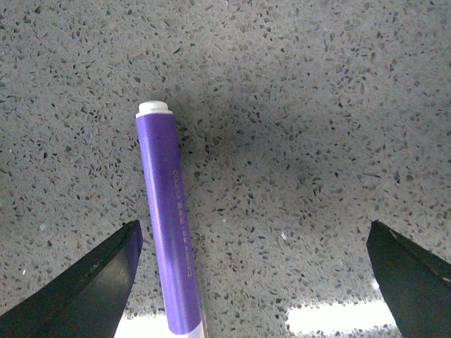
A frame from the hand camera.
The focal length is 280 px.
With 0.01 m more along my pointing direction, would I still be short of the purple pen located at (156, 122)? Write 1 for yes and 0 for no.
1
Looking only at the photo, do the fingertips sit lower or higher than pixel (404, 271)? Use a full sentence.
In the photo, the fingertips appear higher than pixel (404, 271).
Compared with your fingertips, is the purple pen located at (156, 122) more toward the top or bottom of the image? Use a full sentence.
The purple pen located at (156, 122) is closer to the top edge than the fingertips.
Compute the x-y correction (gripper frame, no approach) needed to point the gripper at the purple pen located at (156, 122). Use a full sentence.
It's 0.037 m left and 0.030 m up in the gripper's frame.
